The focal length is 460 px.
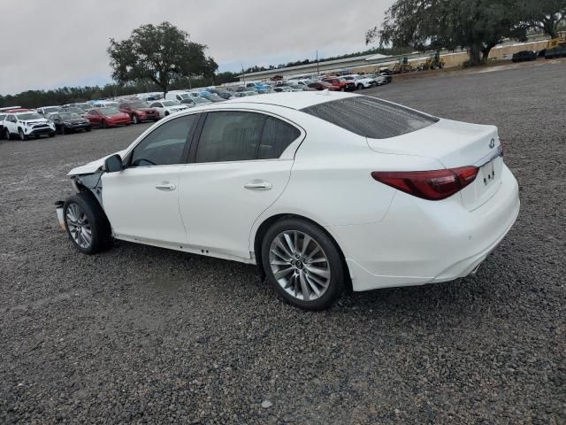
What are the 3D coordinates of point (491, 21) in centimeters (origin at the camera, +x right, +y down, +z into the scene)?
(2232, -2042, 4900)

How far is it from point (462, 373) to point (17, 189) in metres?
10.3

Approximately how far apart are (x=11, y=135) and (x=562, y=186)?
30.8 m

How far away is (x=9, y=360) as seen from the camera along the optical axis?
335 cm

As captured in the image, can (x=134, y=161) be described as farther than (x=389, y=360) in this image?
Yes

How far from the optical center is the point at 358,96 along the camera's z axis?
14.1ft

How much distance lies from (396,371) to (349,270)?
0.73 meters

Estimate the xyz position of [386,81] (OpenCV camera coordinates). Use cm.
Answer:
(1245, -1573, 5478)

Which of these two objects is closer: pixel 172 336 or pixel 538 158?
pixel 172 336

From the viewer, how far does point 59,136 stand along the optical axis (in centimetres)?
2730

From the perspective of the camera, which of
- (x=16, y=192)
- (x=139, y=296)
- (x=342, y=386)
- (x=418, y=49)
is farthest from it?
(x=418, y=49)

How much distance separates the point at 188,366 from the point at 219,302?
0.86 metres

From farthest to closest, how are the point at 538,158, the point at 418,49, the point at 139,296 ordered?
the point at 418,49 → the point at 538,158 → the point at 139,296

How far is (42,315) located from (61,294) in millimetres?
406

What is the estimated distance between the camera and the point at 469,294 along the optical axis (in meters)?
3.56

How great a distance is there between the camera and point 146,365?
313 centimetres

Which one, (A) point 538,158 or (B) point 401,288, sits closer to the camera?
(B) point 401,288

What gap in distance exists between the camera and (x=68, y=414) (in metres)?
2.74

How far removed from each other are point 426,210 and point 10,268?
4649 mm

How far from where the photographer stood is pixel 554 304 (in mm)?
3287

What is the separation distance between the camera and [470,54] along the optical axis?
55.8 m

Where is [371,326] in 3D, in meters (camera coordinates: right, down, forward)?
(0.64, 0.82, 3.31)

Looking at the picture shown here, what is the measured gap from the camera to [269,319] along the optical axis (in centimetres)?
354
